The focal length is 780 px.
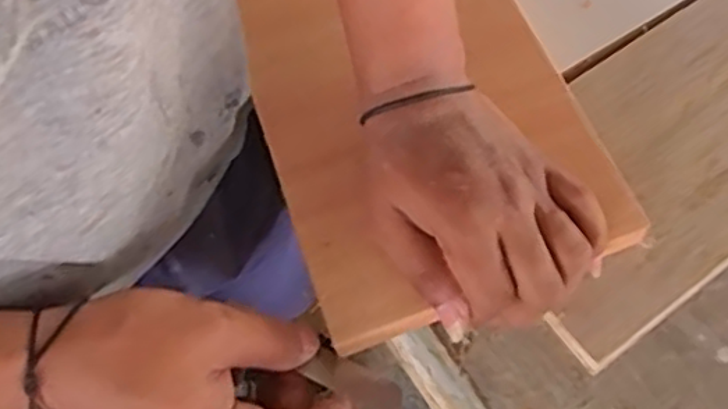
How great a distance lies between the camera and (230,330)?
0.330 meters

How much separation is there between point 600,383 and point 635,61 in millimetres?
189

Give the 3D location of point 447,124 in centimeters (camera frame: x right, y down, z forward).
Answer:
(3.9, -3.7, 35.2)

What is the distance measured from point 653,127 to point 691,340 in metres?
0.120

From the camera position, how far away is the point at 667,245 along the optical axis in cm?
38.4

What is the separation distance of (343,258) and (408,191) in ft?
0.171

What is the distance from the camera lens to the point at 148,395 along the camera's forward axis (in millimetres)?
315

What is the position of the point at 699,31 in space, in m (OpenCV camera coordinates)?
(0.202, -0.104, 0.441)

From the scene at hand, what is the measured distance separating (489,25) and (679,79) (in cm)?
11.6

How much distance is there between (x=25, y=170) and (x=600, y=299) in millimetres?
257

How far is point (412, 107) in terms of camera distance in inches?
14.02

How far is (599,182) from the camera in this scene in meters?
0.385

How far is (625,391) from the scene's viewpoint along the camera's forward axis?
0.374 metres

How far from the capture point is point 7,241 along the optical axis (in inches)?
11.89

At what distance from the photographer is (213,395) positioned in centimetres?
32.3

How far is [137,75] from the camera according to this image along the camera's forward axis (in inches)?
11.35

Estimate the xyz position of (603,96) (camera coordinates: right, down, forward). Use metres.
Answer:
(0.141, -0.063, 0.439)

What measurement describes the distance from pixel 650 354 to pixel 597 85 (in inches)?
6.15
